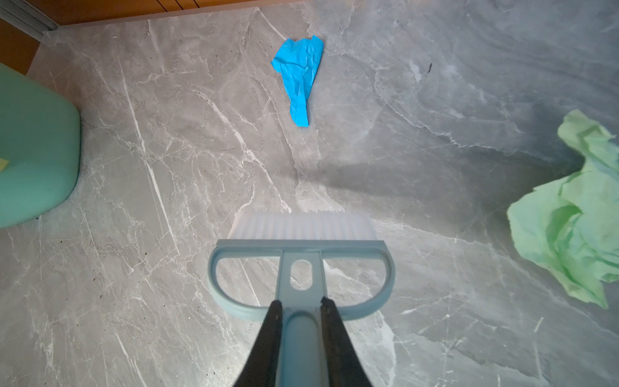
Q1. For the spot at pixel (58, 292) and the spot at pixel (315, 276), how much farther from the camera is the first? Tell me briefly.
A1. by 19.4 cm

Q2. From where the camera sits, does the spot at pixel (516, 80) lie nearer than the spot at pixel (139, 343)? (Y/N)
A2. Y.

Q3. The blue scrap at (300, 76) or the spot at pixel (446, 352), which one's closer? Answer in a sentence.
A3. The nearer one is the spot at pixel (446, 352).

Q4. Depth of the spot at pixel (525, 268) from the viewer? Answer in a sentence.
A4. That's 16.5 cm.

Q5. How far away from the viewer does the spot at pixel (521, 261) sit? Answer in a sentence.
A5. The depth is 16.7 cm.

